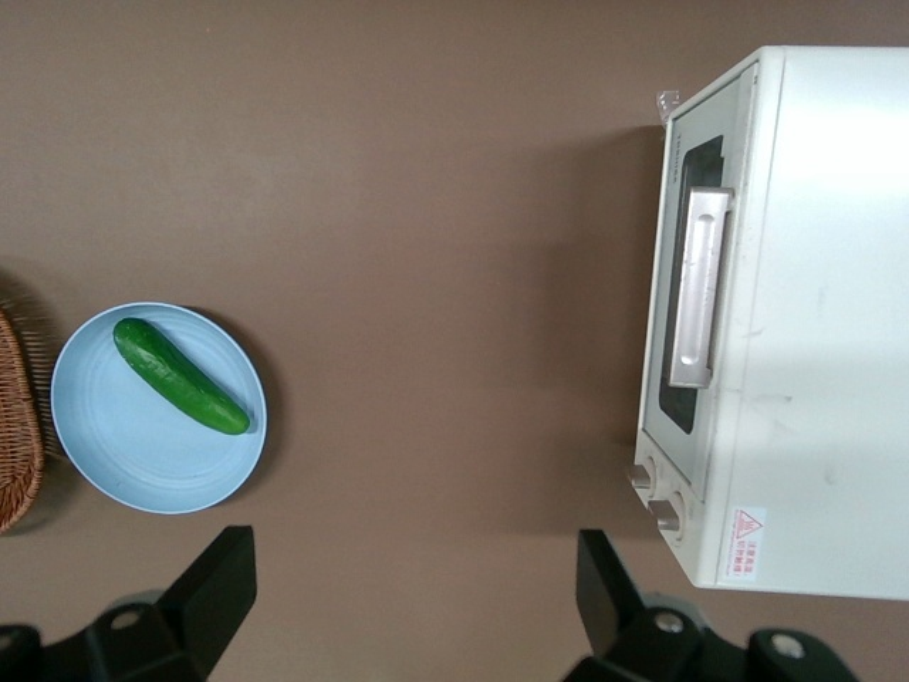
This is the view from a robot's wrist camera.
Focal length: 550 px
Which way should the end effector shift to line up with the cream-white oven near 771,468, left or right? right
Suppose you drive the end effector forward by 0.089 meters. Would you still come up short of the cream-white oven near 771,468? yes
